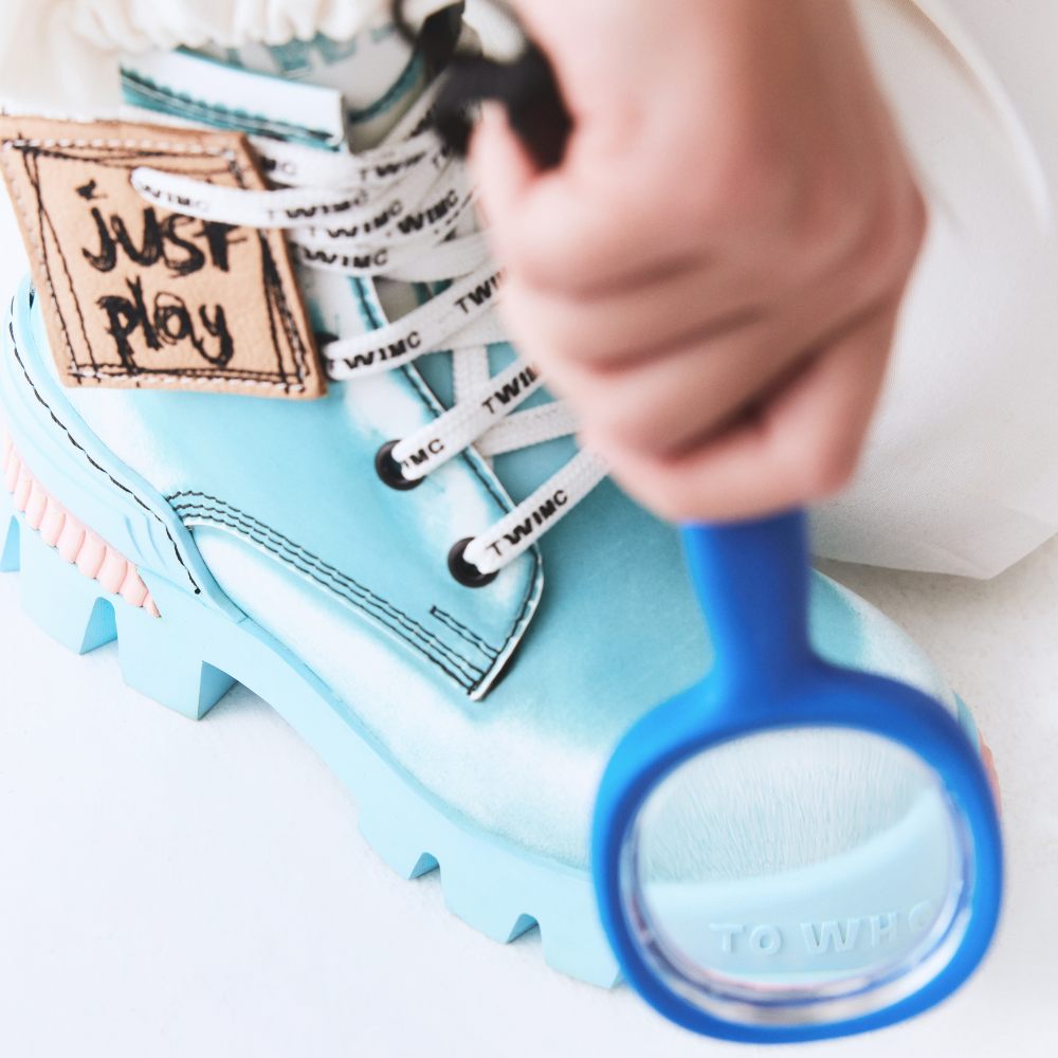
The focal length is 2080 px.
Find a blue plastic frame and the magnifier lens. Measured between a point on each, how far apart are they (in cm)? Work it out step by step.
Blue plastic frame: at (778, 701), depth ≈ 34.8 cm
Magnifier lens: at (799, 877), depth ≈ 43.1 cm
Gap in the image plane ≈ 4.6 cm
Depth gap = 43.1 - 34.8 = 8.3 cm
Straight-line distance = √(gap in the image plane² + depth gap²) = √(4.6² + 8.3²) = 9.5 cm
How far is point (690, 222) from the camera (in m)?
0.299
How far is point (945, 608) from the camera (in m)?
0.537
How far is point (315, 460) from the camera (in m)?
0.458
